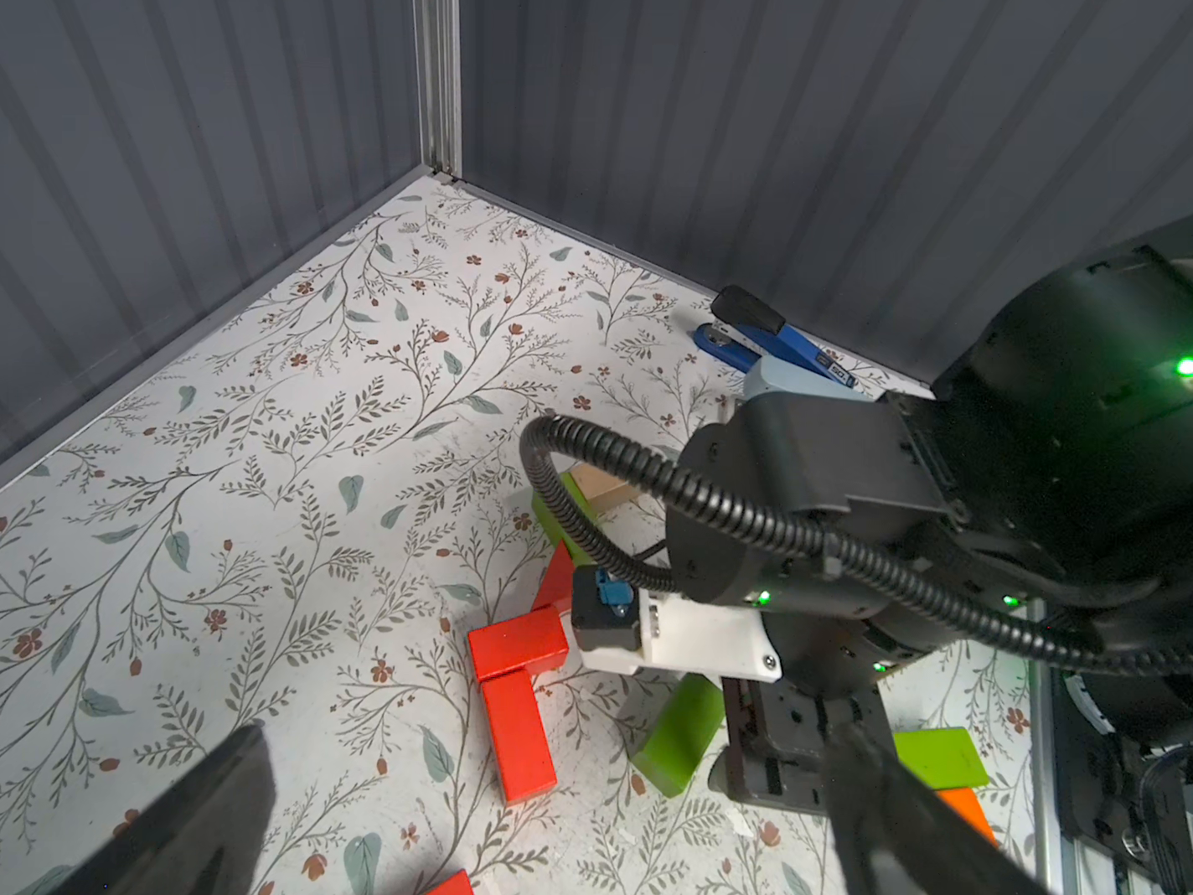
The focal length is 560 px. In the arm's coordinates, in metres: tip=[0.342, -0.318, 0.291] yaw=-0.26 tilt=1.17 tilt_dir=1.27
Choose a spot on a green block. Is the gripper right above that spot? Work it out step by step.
Green block: pixel (679, 734)
Where the gripper would land: (498, 881)
Error right in the image: about 0.099 m
Error up in the image: about 0.060 m
Image right, in the arm's axes = (cos(yaw), sin(yaw)) = (cos(-0.26), sin(-0.26)) = (0.966, -0.257)
Image up, in the arm's axes = (-sin(yaw), cos(yaw)) = (0.257, 0.966)
Move = error right * image right + error up * image up = 0.099 * (0.966, -0.257) + 0.060 * (0.257, 0.966) = (0.111, 0.033) m
Target = tip + move = (0.342, -0.318) + (0.111, 0.033) = (0.453, -0.285) m
Length of the move = sqrt(0.111^2 + 0.033^2) = 0.116 m
Lined up (within 0.02 m)? 0.116 >= 0.02, so no
